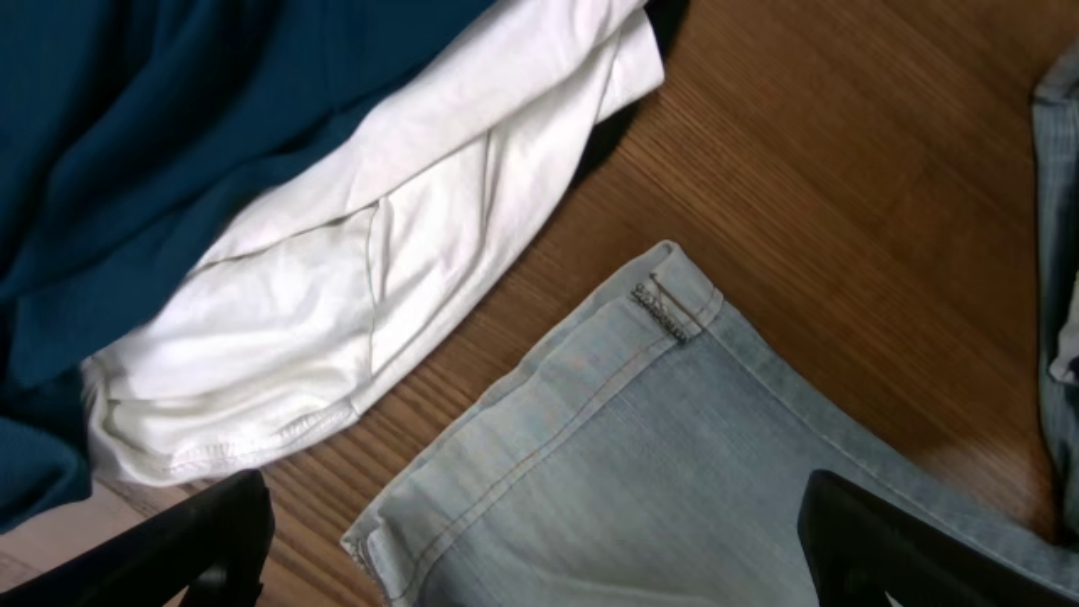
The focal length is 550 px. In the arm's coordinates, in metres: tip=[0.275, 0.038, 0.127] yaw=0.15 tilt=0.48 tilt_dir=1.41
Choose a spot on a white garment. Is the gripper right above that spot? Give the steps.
White garment: pixel (358, 260)
Going straight down, the gripper lands at: (486, 382)
Gap right in the image ≈ -0.048 m
Gap up in the image ≈ 0.049 m
Image right, in the arm's axes = (cos(yaw), sin(yaw)) = (cos(0.15), sin(0.15)) = (0.989, 0.149)
Image up, in the arm's axes = (-sin(yaw), cos(yaw)) = (-0.149, 0.989)
Move = gap right × image right + gap up × image up = -0.048 × (0.989, 0.149) + 0.049 × (-0.149, 0.989) = (-0.055, 0.041) m
New position = tip + move = (0.275, 0.038) + (-0.055, 0.041) = (0.220, 0.079) m
Length of the move = √((-0.055)² + 0.041²) = 0.069 m
Lined up (within 0.02 m)? 0.069 ≥ 0.02, so no
